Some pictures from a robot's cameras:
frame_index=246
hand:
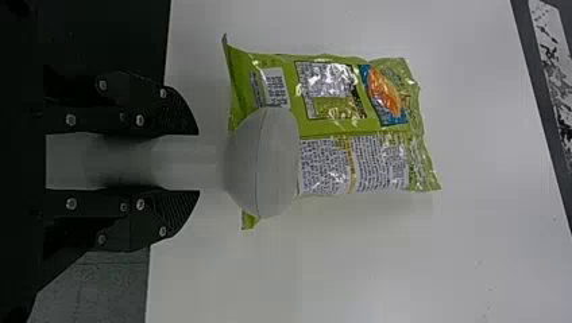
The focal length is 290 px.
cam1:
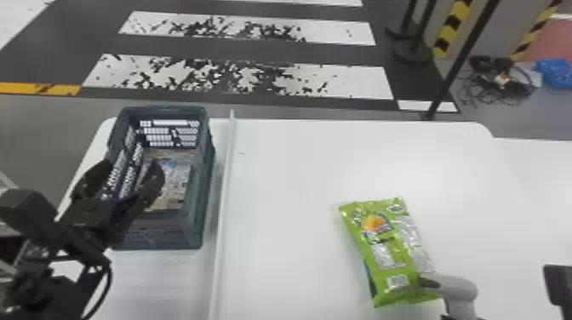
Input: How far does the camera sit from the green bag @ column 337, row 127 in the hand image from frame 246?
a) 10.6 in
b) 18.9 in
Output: a
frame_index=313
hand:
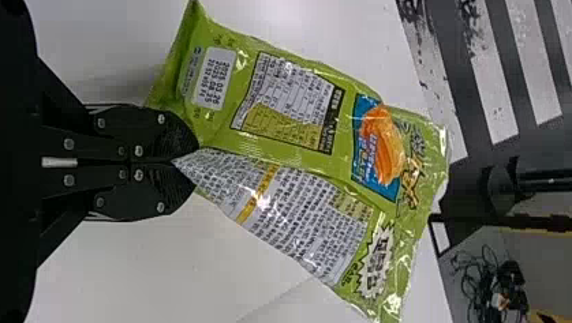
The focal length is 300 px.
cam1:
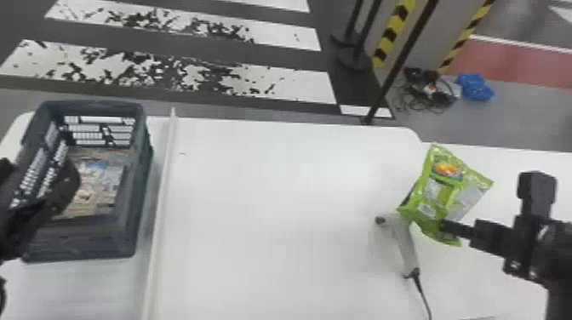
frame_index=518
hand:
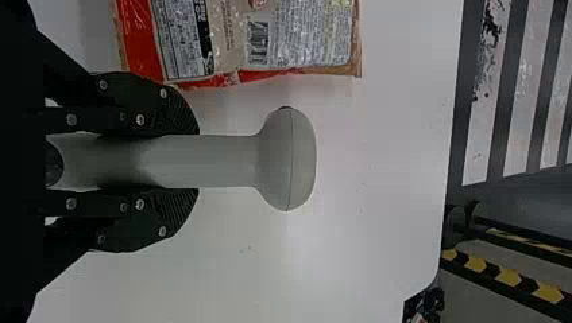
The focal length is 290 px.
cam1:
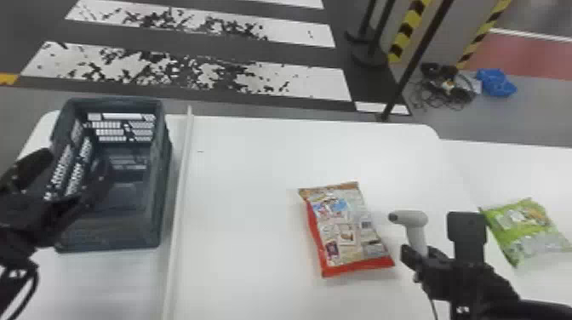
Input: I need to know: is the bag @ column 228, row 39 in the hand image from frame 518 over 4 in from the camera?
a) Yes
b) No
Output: a
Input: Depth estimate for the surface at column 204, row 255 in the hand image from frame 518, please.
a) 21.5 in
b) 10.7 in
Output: b
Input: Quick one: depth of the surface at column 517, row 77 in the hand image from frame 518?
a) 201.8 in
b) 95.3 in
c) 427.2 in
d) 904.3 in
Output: b
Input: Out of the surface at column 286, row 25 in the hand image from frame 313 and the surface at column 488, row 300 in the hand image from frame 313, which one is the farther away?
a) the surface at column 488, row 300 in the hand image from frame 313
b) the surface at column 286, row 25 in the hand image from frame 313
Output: a
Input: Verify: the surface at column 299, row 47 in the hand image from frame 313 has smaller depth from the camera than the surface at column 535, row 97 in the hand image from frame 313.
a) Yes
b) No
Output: a
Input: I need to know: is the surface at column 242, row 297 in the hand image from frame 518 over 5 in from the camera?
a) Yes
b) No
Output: a
